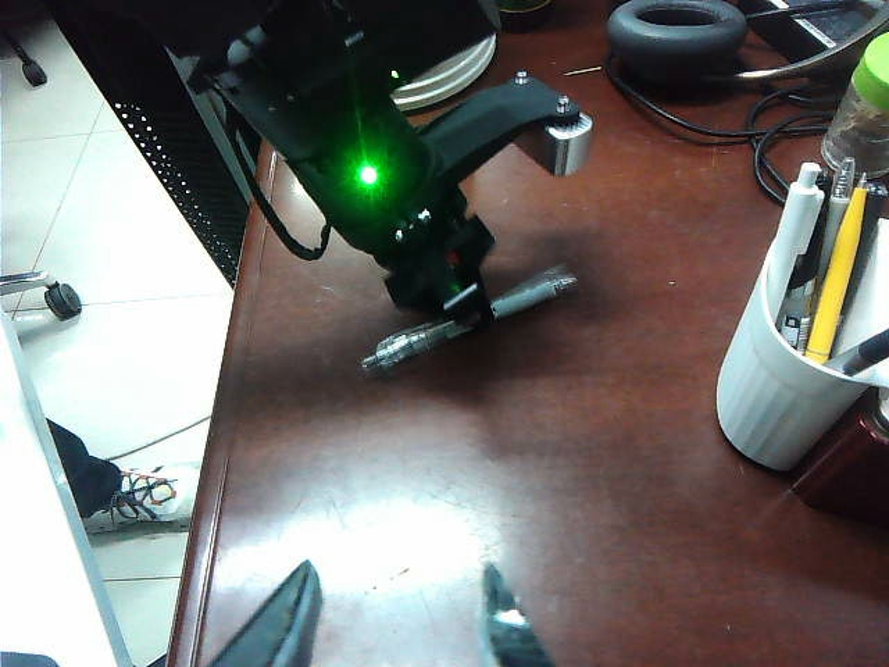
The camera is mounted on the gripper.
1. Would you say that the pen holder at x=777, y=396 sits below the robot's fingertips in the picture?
No.
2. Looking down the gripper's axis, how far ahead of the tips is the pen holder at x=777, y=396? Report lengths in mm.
About 165 mm.
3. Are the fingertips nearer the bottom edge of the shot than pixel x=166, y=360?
Yes.
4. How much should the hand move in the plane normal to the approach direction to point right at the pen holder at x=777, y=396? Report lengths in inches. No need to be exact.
Right by 6 in, down by 4 in.
